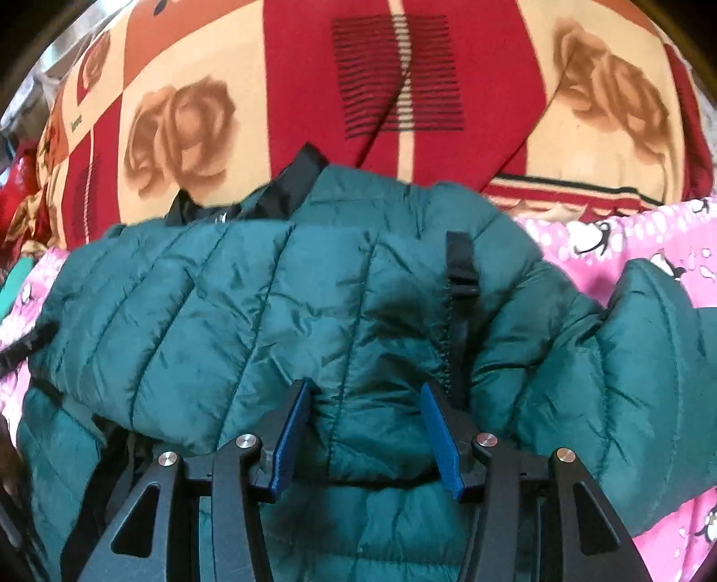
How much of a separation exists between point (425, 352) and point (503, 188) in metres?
0.17

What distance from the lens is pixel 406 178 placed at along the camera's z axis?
0.20 metres

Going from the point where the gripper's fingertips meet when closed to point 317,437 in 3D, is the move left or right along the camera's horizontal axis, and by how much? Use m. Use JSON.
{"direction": "left", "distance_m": 0.018}

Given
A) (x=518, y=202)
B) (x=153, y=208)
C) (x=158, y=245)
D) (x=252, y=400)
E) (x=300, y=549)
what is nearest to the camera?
(x=300, y=549)

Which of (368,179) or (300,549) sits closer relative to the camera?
(300,549)

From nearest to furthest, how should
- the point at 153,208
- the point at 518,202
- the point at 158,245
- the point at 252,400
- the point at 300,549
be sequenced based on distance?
1. the point at 300,549
2. the point at 252,400
3. the point at 158,245
4. the point at 518,202
5. the point at 153,208

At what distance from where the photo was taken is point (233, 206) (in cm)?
20.9

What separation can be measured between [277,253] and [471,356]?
0.365 ft

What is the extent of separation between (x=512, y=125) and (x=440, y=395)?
229 mm

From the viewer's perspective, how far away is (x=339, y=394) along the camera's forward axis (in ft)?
0.36

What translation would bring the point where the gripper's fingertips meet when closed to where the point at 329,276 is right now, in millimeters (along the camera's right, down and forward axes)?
(-16, -56, 1)

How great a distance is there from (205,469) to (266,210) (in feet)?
0.57

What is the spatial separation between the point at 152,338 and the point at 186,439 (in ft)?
0.18

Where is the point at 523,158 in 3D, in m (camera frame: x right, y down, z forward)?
(0.140, -0.137, 0.179)

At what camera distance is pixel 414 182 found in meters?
0.20

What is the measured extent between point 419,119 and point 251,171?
0.16 metres

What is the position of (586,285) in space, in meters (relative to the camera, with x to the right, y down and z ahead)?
(0.181, -0.025, 0.167)

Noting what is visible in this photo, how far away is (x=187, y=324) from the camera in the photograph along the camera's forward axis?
4.75 inches

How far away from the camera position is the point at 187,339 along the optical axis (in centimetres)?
11.6

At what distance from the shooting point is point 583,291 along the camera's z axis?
167 mm

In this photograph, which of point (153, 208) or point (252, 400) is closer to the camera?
point (252, 400)

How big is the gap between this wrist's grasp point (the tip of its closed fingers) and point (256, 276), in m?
0.08

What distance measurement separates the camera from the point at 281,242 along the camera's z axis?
14.5cm

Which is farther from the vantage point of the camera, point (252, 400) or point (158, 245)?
point (158, 245)

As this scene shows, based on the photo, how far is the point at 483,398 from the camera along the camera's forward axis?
10.8cm

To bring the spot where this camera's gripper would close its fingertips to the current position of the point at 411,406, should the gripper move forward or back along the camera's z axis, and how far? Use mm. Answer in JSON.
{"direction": "back", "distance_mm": 19}

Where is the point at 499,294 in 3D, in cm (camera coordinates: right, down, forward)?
(7.2, -1.2, 13.1)
